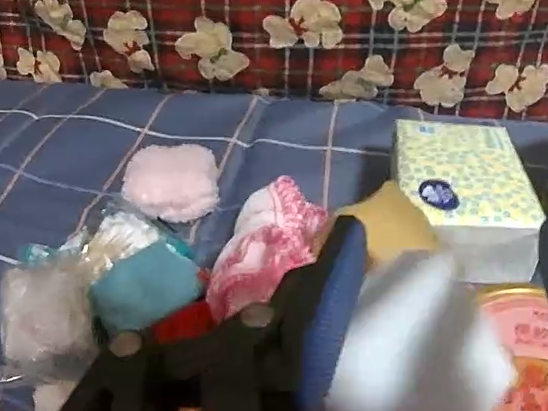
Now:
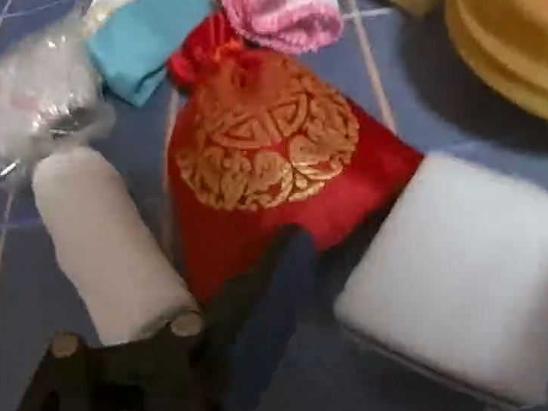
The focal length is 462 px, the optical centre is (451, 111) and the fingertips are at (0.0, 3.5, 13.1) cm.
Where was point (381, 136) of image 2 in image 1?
out of view
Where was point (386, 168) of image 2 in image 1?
out of view
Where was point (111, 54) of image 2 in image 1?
[108, 303]
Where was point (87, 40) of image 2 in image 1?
[90, 285]
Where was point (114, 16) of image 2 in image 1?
[115, 266]
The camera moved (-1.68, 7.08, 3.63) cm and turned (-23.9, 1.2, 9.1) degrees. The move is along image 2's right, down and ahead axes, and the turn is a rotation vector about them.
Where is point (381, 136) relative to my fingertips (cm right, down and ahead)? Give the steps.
Match in image 1: out of view, so can't triangulate
Estimated depth ≈ 14.9 cm
Right of the camera = (x - centre x) · depth / focal length = (381 - 451) · 14.9 / 462 = -2.3 cm
Down from the camera = (y - centre y) · depth / focal length = (136 - 111) · 14.9 / 462 = 0.8 cm
From the fingertips = (right, down, depth) - fingertips = (-2.3, 0.8, 14.9) - (0.0, 3.5, 13.1) = (-2.3, -2.7, 1.8) cm
Between the fingers? no
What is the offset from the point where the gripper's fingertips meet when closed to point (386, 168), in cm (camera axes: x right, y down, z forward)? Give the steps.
Match in image 1: out of view, so can't triangulate
Estimated depth ≈ 13.9 cm
Right of the camera = (x - centre x) · depth / focal length = (386 - 451) · 13.9 / 462 = -2.0 cm
Down from the camera = (y - centre y) · depth / focal length = (168 - 111) · 13.9 / 462 = 1.7 cm
From the fingertips = (right, down, depth) - fingertips = (-2.0, 1.7, 13.9) - (0.0, 3.5, 13.1) = (-2.0, -1.8, 0.8) cm
Between the fingers? maybe
